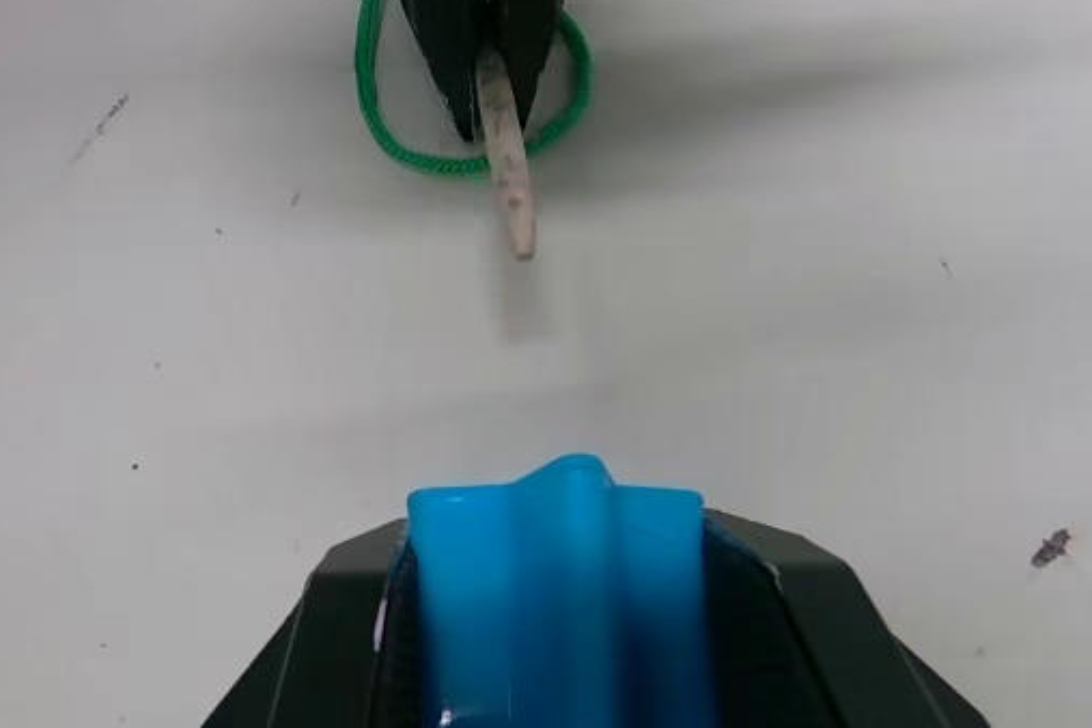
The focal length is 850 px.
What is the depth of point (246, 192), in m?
0.13
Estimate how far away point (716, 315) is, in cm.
12.4
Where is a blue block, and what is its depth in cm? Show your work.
Pixel: (565, 608)
Opposite edges: (423, 619), (703, 602)
Size in the image = √((703 − 423)² + (619 − 602)²) = 281 px
Real size ≈ 2.8 cm
Depth = focal length × real size / size in the image = 850 × 2.8 / 281 = 8.5 cm
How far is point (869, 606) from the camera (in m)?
0.07
